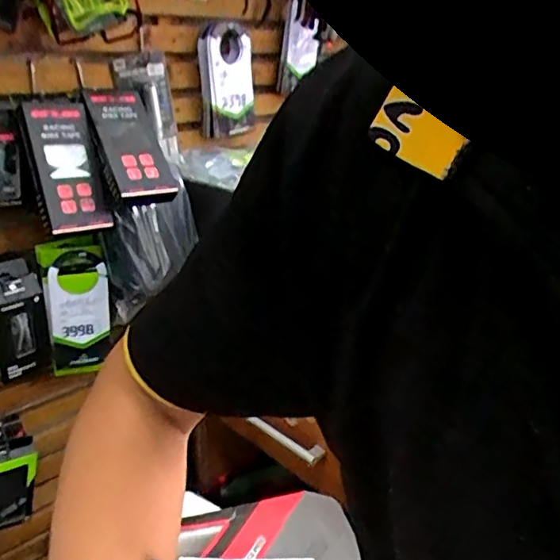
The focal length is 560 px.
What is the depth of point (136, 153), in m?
0.878
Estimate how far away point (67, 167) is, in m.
0.829
